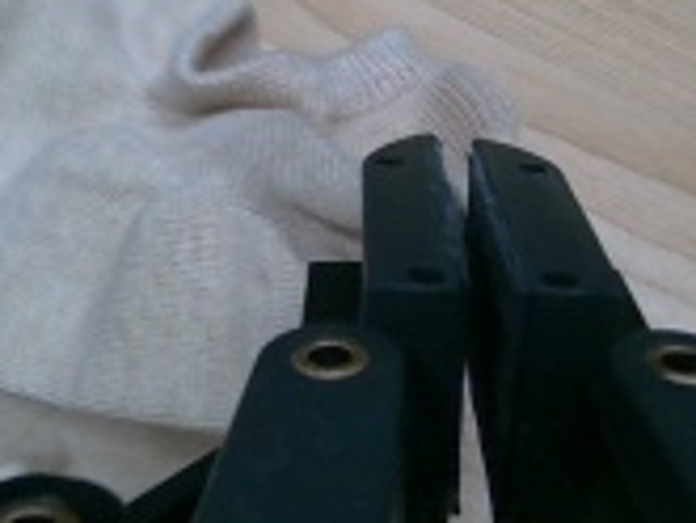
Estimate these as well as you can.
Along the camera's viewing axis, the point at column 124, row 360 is 4.9 inches out.
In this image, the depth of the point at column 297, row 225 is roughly 5.1 inches.
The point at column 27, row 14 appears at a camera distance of 6.9 inches.
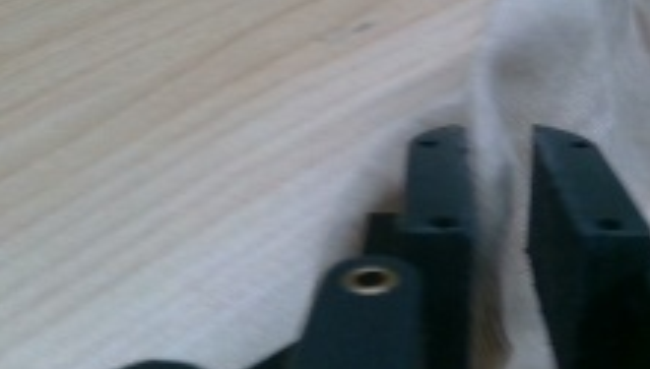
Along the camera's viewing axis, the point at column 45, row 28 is 8.1 inches out.
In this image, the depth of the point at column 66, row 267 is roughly 6.4 inches.
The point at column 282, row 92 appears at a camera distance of 7.4 inches.
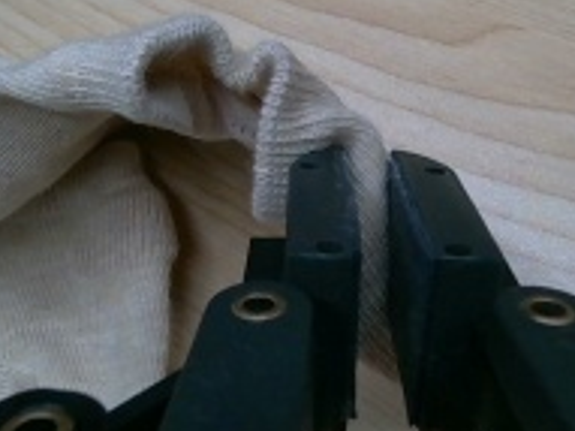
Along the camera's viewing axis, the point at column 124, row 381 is 4.6 inches out.
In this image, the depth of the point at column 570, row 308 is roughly 2.8 inches.
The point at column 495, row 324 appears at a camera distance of 2.8 inches.
